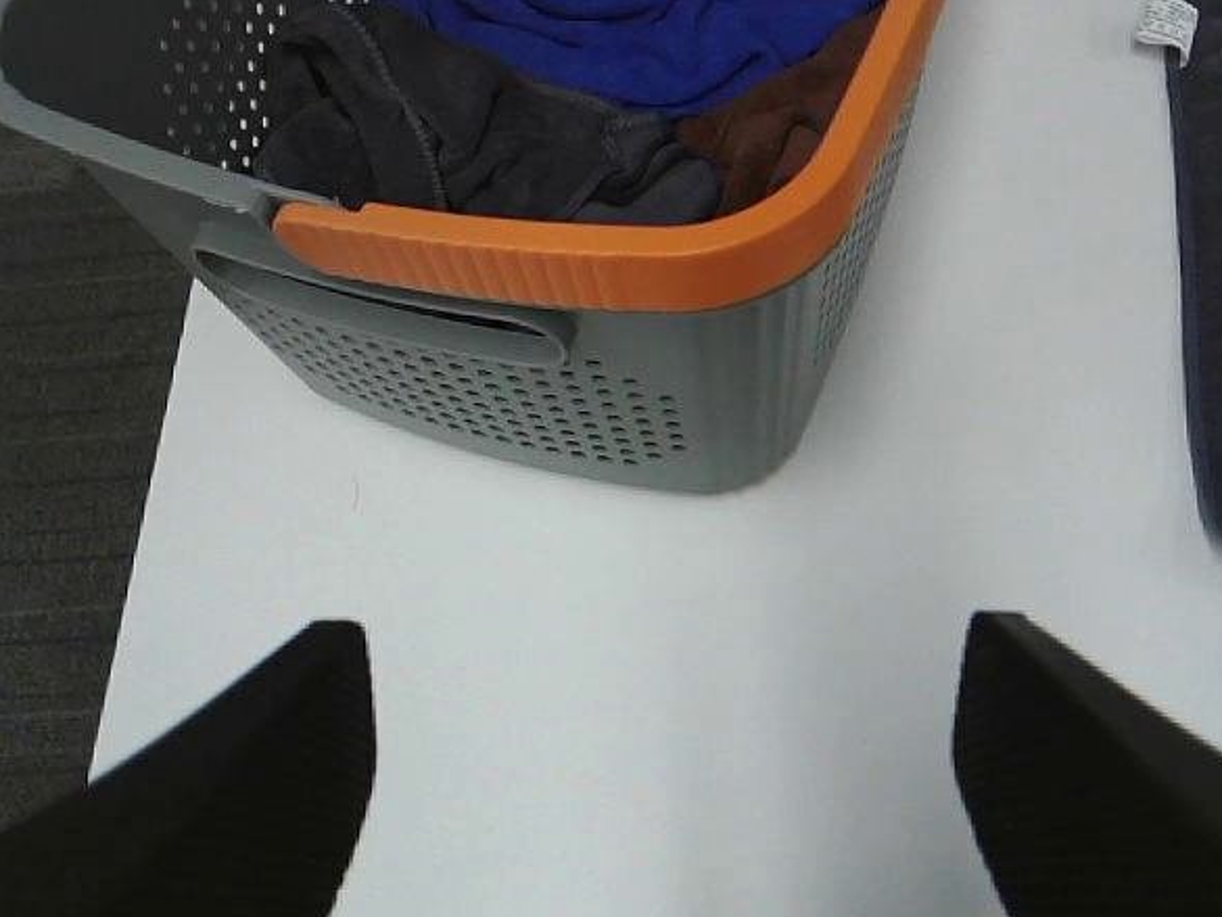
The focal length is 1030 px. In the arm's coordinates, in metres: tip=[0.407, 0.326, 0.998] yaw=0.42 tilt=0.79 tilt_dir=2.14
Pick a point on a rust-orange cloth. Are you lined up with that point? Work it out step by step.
Rust-orange cloth: at (761, 136)
Where the gripper would land, going straight down: (753, 817)
Gap right in the picture ~ 0.013 m
Gap up in the picture ~ 0.221 m
Picture right, in the arm's axes = (cos(yaw), sin(yaw)) = (cos(0.42), sin(0.42)) = (0.913, 0.408)
Picture up, in the arm's axes = (-sin(yaw), cos(yaw)) = (-0.408, 0.913)
Move = gap right * picture right + gap up * picture up = 0.013 * (0.913, 0.408) + 0.221 * (-0.408, 0.913) = (-0.078, 0.207) m
New position = tip + move = (0.407, 0.326) + (-0.078, 0.207) = (0.329, 0.533) m
Length of the move = sqrt((-0.078)**2 + 0.207**2) = 0.221 m
Lined up (within 0.02 m)? 0.221 >= 0.02, so no
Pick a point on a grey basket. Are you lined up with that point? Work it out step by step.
Grey basket: at (673, 402)
Where the gripper would land, going straight down: (753, 817)
Gap right in the picture ~ -0.017 m
Gap up in the picture ~ 0.118 m
Picture right, in the arm's axes = (cos(yaw), sin(yaw)) = (cos(0.42), sin(0.42)) = (0.913, 0.408)
Picture up, in the arm's axes = (-sin(yaw), cos(yaw)) = (-0.408, 0.913)
Move = gap right * picture right + gap up * picture up = -0.017 * (0.913, 0.408) + 0.118 * (-0.408, 0.913) = (-0.064, 0.101) m
New position = tip + move = (0.407, 0.326) + (-0.064, 0.101) = (0.343, 0.427) m
Length of the move = sqrt((-0.064)**2 + 0.101**2) = 0.120 m
Lined up (within 0.02 m)? 0.120 >= 0.02, so no
